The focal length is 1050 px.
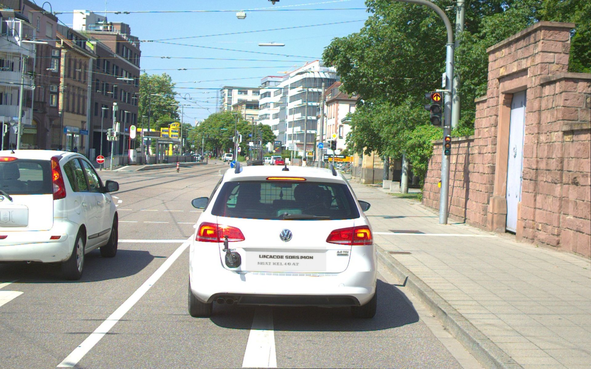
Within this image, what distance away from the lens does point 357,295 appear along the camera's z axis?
887cm

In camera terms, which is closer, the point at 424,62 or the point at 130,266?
the point at 130,266

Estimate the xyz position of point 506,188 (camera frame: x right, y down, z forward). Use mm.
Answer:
(4434, 154, 21944)

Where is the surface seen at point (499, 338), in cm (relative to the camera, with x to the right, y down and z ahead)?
(165, 126, 846)

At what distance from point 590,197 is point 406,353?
8.19 meters

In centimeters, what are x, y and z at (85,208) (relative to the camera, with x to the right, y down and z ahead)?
(-249, 33, 1262)

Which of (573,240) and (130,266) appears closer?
(130,266)

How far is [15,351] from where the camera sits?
823cm

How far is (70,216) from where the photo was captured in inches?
494

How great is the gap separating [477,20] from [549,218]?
19571 millimetres

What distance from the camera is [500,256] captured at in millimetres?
15567

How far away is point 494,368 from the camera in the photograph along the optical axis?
760 cm

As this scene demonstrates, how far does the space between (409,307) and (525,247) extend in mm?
7372

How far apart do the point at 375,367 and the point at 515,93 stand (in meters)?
15.1

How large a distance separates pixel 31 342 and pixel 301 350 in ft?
7.22

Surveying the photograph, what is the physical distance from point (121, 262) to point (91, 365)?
6.89 meters

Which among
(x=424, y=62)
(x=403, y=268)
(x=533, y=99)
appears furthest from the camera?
(x=424, y=62)

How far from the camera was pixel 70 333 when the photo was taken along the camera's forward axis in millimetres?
9076

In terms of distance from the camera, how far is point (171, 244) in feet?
55.9

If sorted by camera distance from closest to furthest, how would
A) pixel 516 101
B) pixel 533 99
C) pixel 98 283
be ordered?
pixel 98 283
pixel 533 99
pixel 516 101

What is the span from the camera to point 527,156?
2106 cm

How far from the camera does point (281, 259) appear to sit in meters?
8.98

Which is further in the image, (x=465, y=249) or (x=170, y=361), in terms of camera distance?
(x=465, y=249)
